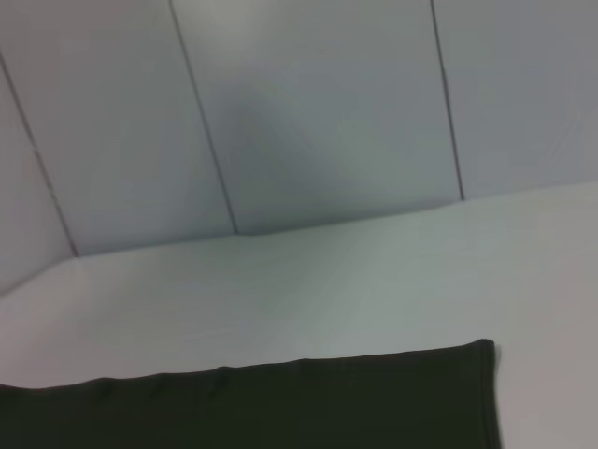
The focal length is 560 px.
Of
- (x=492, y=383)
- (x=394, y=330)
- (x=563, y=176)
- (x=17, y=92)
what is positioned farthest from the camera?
(x=17, y=92)

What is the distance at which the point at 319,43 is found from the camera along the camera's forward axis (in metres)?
0.848

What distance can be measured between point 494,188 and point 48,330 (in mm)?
679

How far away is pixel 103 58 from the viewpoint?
95.8 centimetres

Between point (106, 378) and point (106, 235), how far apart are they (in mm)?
533

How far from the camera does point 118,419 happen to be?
0.528 meters

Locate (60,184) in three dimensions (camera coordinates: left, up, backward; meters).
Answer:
(0.463, 0.078, -1.081)

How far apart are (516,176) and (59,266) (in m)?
0.850

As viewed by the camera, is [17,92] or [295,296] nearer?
[295,296]

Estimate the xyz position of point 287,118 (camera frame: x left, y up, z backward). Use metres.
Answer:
(0.028, 0.172, -0.905)

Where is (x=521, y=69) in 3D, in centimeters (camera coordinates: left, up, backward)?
(-29.8, 21.4, -78.4)

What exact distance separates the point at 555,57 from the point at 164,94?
59.8cm

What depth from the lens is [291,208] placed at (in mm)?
963

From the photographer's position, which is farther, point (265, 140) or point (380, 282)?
point (265, 140)

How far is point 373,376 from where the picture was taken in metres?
0.492

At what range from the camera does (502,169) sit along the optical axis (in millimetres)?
843

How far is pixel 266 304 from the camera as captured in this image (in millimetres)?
696

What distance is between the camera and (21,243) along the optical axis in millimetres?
1048

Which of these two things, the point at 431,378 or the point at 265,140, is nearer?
the point at 431,378

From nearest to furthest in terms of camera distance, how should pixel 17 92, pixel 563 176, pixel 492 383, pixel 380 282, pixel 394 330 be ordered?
pixel 492 383 → pixel 394 330 → pixel 380 282 → pixel 563 176 → pixel 17 92

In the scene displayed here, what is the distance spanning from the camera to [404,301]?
61.2 cm

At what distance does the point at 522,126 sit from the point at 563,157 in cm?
7.3

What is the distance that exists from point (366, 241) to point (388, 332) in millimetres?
282
